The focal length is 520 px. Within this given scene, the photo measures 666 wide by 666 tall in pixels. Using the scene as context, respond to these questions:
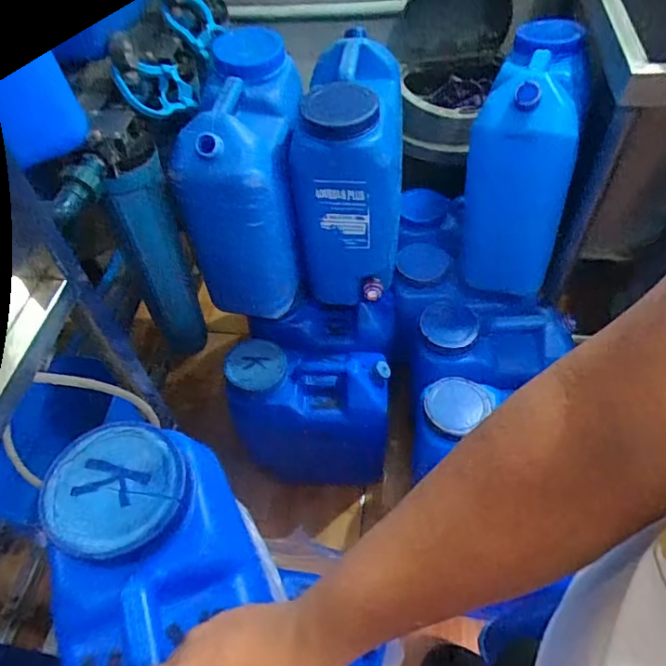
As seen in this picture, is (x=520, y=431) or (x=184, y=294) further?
(x=184, y=294)

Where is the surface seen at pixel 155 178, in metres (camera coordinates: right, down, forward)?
(-0.287, -0.251, 0.849)

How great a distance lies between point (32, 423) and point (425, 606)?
2.601 feet

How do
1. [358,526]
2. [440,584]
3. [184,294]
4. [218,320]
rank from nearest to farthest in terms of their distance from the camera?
[440,584] < [184,294] < [358,526] < [218,320]

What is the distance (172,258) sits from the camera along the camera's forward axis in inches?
39.74

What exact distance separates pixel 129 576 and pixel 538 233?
971 millimetres

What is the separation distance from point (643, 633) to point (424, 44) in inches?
66.06

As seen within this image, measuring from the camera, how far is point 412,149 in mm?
1288

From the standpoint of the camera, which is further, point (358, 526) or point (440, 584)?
point (358, 526)

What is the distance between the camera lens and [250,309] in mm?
1113

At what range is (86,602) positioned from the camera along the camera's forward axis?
0.434 m

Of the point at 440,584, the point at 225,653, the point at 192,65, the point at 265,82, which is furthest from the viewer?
the point at 192,65

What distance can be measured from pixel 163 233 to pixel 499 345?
27.11 inches

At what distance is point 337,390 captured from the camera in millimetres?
1061

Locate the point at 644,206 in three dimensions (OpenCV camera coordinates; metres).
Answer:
(0.570, -0.233, 0.961)

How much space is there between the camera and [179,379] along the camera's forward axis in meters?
1.465

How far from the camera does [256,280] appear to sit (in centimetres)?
104.8

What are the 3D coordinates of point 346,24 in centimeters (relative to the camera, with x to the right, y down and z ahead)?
(4.2, -95.2, 161.9)

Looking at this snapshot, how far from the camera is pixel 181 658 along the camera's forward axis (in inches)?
12.79

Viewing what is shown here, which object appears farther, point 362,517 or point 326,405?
point 362,517

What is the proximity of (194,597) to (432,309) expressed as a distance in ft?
2.671

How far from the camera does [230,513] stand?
1.703 ft

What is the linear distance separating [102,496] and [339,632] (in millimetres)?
250
